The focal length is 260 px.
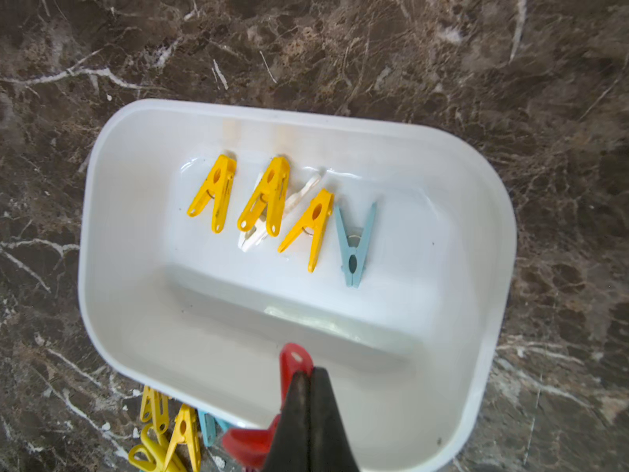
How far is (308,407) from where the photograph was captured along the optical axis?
0.246 ft

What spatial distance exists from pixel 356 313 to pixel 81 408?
31.2 cm

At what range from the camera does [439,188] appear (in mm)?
153

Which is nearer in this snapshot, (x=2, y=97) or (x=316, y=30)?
(x=316, y=30)

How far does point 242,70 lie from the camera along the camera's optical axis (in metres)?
0.208

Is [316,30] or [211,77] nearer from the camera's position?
[316,30]

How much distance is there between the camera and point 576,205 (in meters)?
0.161

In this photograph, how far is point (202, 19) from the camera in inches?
8.41

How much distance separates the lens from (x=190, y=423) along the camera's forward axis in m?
0.227

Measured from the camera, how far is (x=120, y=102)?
0.783 feet

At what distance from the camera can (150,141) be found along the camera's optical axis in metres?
0.183

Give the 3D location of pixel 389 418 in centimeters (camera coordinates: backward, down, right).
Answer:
(-15.8, 10.1, 4.5)

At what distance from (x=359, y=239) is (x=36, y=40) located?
1.221 ft

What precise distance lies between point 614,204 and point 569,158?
1.34 inches

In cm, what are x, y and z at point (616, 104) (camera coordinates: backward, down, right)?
(-15.3, -7.0, 17.2)

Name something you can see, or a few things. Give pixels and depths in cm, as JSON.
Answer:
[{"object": "red clothespin", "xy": [292, 360], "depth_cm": 9.2}]

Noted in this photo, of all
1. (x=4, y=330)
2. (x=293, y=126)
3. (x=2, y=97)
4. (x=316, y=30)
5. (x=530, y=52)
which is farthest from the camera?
(x=4, y=330)

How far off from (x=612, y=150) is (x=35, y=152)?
480 millimetres
